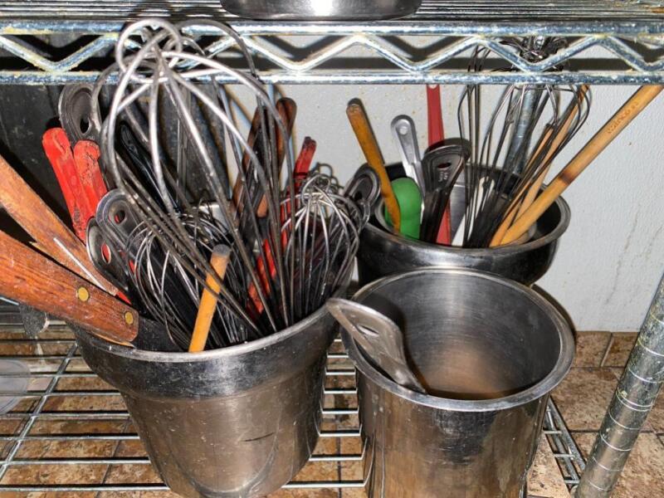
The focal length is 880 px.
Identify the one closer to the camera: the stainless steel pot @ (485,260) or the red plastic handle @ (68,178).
red plastic handle
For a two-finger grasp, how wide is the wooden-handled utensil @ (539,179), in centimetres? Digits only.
2.4
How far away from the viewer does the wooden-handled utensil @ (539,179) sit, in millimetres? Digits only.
953
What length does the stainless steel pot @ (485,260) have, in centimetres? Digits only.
21.1
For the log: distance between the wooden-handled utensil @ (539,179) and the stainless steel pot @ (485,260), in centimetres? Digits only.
11.6
